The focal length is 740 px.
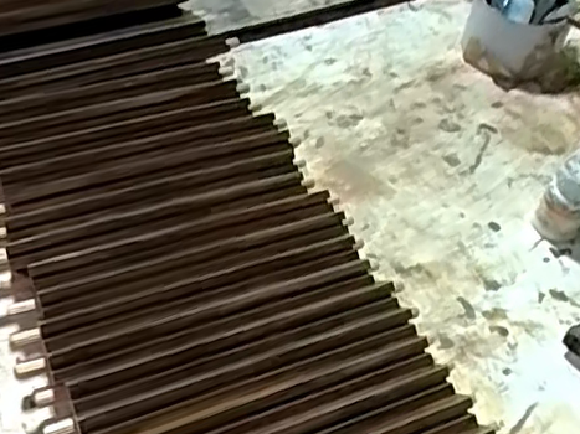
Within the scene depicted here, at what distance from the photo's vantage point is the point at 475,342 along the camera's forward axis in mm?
469

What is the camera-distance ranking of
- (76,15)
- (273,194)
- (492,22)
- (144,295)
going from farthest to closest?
1. (492,22)
2. (76,15)
3. (273,194)
4. (144,295)

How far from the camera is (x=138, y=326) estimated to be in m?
0.38

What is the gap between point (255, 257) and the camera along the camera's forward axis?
0.42 metres

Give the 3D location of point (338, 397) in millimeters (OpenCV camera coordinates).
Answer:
(24, 89, 368)

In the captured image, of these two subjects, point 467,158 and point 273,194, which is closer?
point 273,194

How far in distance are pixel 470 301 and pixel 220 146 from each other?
191 mm

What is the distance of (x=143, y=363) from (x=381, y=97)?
33.1 centimetres

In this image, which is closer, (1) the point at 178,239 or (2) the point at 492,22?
(1) the point at 178,239

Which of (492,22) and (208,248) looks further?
(492,22)

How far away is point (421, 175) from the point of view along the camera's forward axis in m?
0.56

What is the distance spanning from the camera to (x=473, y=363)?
1.499 ft

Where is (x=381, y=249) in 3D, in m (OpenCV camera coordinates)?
(0.063, 0.022, 0.511)

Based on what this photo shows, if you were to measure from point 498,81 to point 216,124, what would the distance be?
0.27 meters

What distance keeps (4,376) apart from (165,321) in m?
0.11

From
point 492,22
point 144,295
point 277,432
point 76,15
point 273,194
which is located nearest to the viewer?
point 277,432

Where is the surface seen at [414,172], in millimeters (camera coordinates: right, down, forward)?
(92, -33, 558)

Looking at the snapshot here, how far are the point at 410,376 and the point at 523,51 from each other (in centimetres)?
35.6

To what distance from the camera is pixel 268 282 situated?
411 millimetres

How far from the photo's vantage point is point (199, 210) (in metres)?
0.44

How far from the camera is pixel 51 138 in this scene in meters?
0.47

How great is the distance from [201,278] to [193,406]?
7.5 cm

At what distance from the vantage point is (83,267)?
0.40 metres
